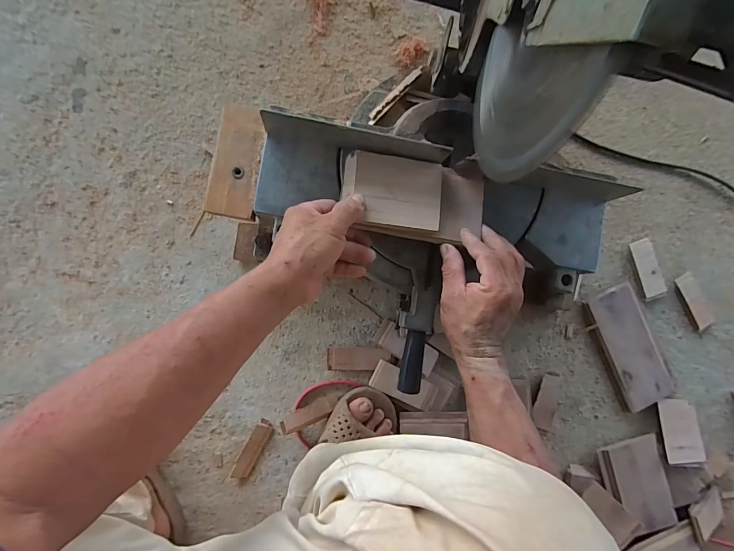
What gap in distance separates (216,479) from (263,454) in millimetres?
75

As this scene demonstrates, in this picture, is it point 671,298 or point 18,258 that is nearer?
point 18,258

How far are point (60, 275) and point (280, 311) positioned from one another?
39.3 cm

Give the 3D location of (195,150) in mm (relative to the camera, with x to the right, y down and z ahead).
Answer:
(-251, -183, 544)

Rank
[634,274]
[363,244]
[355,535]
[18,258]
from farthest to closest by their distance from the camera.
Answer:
[634,274] > [18,258] > [363,244] > [355,535]

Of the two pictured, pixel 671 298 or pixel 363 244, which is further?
pixel 671 298

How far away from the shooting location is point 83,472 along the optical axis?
0.759ft

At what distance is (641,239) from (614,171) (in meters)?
0.122

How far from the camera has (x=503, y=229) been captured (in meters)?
0.484

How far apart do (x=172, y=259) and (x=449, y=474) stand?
18.92 inches

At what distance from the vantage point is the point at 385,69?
1.888 feet

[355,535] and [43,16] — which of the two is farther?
[43,16]

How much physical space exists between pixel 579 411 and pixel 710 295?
30.3 centimetres

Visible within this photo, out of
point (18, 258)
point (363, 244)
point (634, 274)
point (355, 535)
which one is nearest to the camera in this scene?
point (355, 535)

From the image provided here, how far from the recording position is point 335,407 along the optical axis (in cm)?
54.5

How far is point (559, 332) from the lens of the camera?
606 mm

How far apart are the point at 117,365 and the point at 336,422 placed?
0.327 metres

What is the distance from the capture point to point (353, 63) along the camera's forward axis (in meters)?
0.571

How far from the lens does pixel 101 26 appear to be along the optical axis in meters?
0.535

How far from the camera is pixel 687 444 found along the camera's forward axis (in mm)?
603

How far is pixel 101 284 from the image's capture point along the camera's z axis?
531 millimetres

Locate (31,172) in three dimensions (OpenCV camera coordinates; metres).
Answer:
(-0.471, -0.145, 0.523)

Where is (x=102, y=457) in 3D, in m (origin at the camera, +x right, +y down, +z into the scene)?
(-0.170, 0.117, 0.239)
